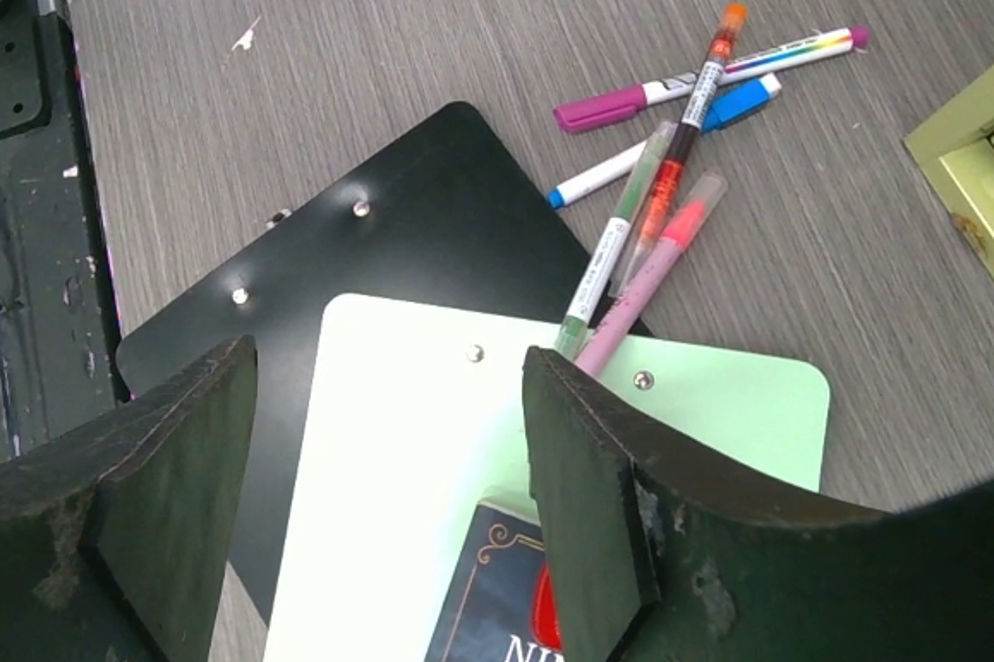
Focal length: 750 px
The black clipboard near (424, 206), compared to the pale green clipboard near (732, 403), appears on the left side in the image.
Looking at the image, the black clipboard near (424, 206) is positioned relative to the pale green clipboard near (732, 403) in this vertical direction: up.
